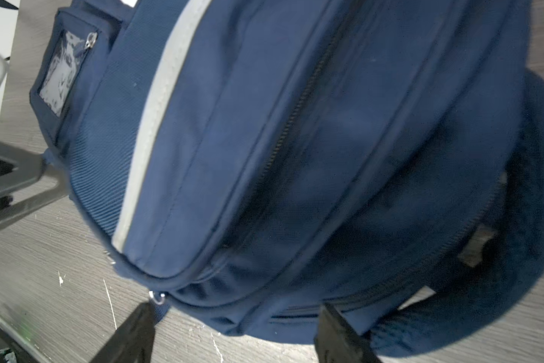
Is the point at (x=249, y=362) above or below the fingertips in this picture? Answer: Below
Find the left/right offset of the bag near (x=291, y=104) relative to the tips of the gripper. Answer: Right: 2.2 cm
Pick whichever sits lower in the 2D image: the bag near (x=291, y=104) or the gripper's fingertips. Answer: The gripper's fingertips
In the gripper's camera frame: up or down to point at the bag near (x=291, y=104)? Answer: Up
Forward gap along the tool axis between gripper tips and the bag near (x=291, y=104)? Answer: About 3.6 cm
